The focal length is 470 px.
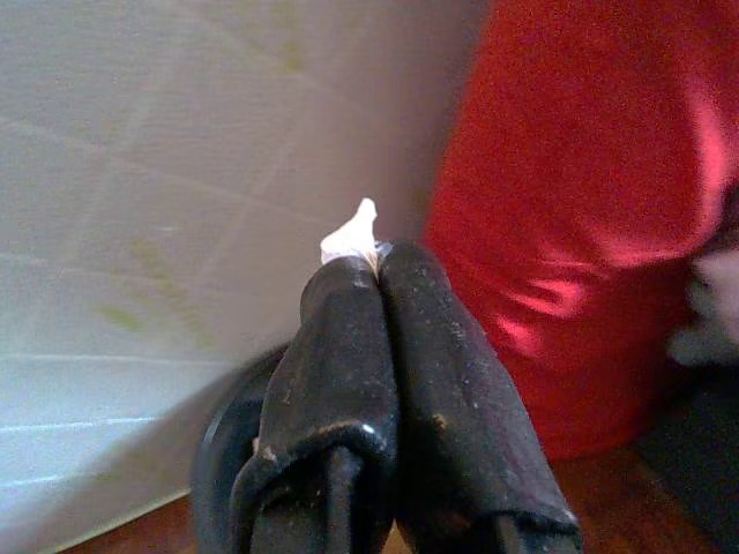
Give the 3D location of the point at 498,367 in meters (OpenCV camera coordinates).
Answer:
(0.018, 0.013, 0.064)

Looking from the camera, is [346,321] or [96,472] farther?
[96,472]

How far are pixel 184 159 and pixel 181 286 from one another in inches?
5.05

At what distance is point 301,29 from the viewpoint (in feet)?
0.96

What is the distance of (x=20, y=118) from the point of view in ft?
0.85

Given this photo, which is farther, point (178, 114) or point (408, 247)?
point (178, 114)

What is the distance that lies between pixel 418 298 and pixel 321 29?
28.0 cm

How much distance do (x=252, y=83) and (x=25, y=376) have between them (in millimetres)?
322

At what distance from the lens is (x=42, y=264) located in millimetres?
331

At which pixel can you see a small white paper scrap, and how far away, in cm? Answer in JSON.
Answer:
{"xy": [352, 234], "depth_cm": 9.9}

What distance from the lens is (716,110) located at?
0.701 feet

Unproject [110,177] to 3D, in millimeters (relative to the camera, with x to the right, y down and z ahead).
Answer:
(-168, -64, 305)

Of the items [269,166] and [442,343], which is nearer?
[442,343]

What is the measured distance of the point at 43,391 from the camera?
0.42m

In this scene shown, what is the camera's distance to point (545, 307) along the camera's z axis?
0.39m

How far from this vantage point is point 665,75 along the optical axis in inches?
8.30

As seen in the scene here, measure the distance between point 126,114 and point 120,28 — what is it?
0.165ft

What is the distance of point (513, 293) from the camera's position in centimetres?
38.3
